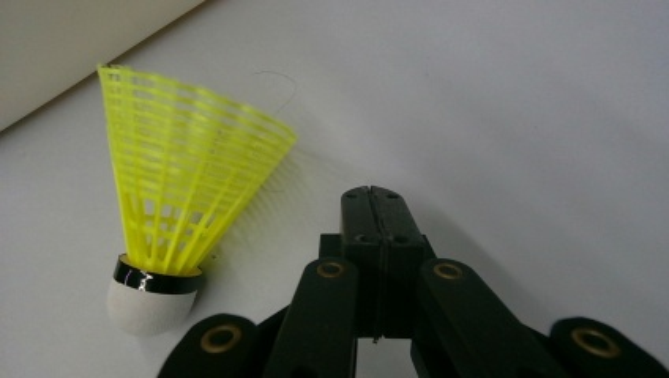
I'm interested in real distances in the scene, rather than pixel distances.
How far does the point at (578, 112) sit from the point at (480, 35)? Say it as you would aloud. Answer: Two inches.
Could you estimate how far the point at (578, 112) is from the camera? Say it as you would aloud. Answer: Five inches.
The point at (642, 260) and the point at (287, 73): distance? Say it as you would aloud. Answer: Six inches.
What's the 3D distance the point at (458, 163) to the point at (18, 314)? Say it as you would aloud. Answer: Seven inches.
what is distance of the point at (642, 260) to the camera
Say it as you would aloud. Answer: Four inches.
Which sits in front relative to the camera, the point at (18, 314) or the point at (19, 205)? Answer: The point at (18, 314).
Estimate how far from the lens the point at (480, 35) is. Say it as you would aloud. Answer: Six inches.
Is the point at (287, 73) or is the point at (458, 163) the farther one from the camera? Answer: The point at (287, 73).
